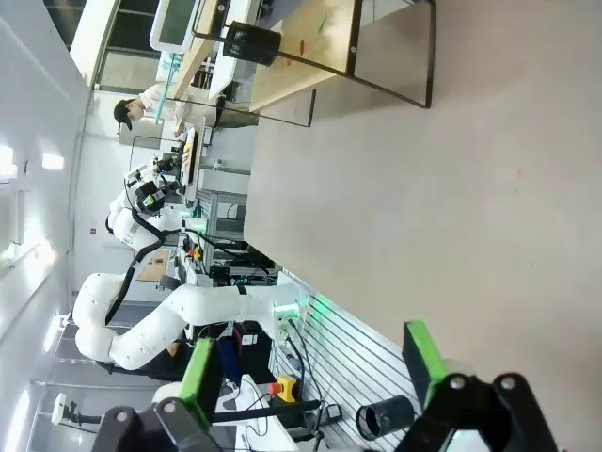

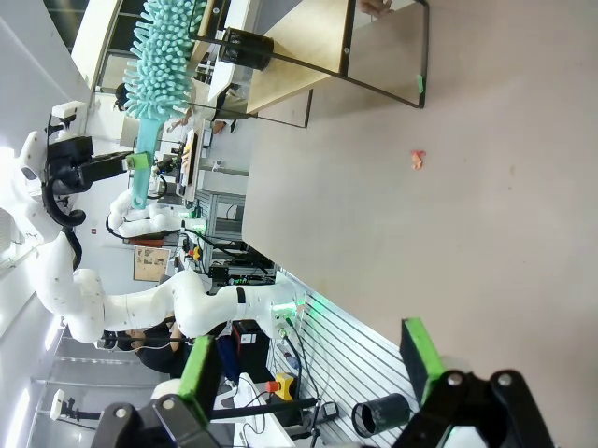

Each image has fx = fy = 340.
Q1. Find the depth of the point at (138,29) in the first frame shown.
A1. About 4.50 m.

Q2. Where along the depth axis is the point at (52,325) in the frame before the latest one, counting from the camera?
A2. About 3.75 m.

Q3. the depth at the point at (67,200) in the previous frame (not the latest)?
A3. About 4.38 m.

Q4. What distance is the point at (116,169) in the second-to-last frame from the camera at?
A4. About 5.02 m.

